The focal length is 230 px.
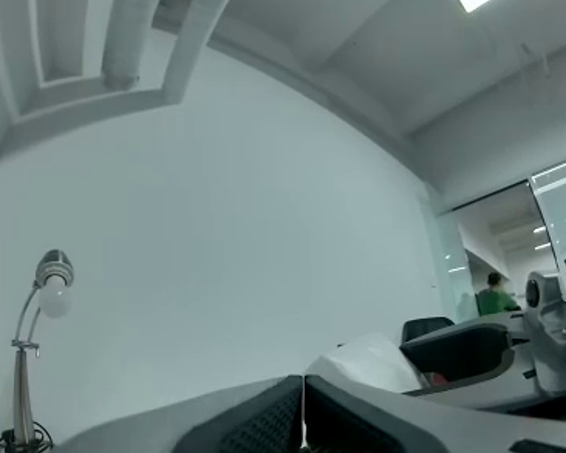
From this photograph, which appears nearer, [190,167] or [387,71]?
[190,167]

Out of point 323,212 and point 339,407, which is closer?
point 339,407

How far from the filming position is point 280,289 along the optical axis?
785mm

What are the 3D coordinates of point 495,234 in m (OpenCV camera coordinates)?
(4.463, 0.009, 3.843)

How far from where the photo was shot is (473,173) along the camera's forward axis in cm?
221.1

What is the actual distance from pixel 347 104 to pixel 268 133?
144.4cm

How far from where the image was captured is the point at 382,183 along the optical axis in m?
1.56

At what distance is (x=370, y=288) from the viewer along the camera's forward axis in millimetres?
1055

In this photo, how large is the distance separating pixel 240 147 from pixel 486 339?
0.98 metres

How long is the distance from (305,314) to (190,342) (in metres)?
0.41

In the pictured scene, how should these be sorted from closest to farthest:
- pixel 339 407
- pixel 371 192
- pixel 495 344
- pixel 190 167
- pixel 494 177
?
pixel 339 407
pixel 495 344
pixel 190 167
pixel 371 192
pixel 494 177

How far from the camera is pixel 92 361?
1.377ft

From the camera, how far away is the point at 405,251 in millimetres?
1409

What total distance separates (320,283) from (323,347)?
248mm

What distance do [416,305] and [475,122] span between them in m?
2.54

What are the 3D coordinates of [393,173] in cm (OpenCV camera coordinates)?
(86.9, -43.9, 174.8)

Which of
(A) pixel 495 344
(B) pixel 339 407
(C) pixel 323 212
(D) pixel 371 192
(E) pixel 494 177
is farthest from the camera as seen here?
(E) pixel 494 177

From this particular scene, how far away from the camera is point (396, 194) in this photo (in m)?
1.64

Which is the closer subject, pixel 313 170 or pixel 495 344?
pixel 495 344

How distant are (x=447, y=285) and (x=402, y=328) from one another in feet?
3.06

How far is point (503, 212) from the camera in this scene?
10.811ft

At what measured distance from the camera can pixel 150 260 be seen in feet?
1.97

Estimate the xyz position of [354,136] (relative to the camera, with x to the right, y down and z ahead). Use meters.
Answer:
(0.499, -0.649, 1.594)
